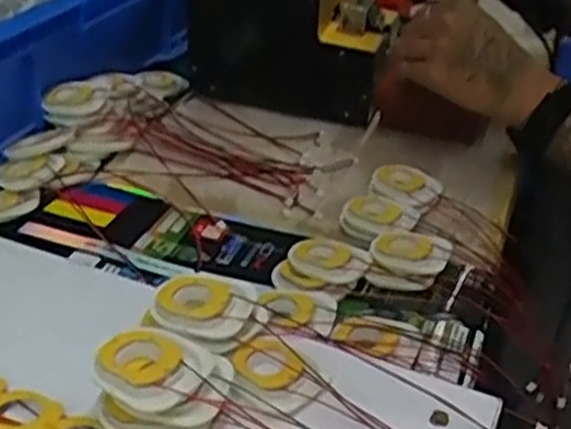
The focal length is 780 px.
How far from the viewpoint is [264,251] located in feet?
1.999

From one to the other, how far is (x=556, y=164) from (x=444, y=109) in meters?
0.113

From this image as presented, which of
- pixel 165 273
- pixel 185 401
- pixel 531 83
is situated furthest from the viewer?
pixel 531 83

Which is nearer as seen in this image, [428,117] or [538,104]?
[538,104]

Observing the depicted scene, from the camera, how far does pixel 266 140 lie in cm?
74.2

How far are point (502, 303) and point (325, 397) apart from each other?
20.0cm

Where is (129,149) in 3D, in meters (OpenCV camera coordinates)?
(-0.132, -0.055, 0.708)

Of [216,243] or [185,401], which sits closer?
[185,401]

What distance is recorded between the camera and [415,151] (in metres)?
0.754

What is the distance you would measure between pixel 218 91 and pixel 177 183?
18.2cm

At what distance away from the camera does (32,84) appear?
0.721 m

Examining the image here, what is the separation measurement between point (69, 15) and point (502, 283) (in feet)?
1.433

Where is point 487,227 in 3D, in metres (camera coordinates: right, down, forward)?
(0.162, 0.010, 0.615)

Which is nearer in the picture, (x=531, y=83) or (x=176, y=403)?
(x=176, y=403)

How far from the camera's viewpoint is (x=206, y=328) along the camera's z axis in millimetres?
452

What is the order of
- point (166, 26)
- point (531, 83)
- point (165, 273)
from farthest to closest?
point (166, 26), point (531, 83), point (165, 273)

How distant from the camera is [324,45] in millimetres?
746

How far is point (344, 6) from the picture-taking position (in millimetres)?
777

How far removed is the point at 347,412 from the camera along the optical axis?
1.374 ft

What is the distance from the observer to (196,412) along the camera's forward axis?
0.392 meters

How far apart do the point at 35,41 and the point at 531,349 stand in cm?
48.3

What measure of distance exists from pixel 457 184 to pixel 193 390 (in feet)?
1.362

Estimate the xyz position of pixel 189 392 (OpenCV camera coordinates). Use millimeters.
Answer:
(-47, 88, 394)
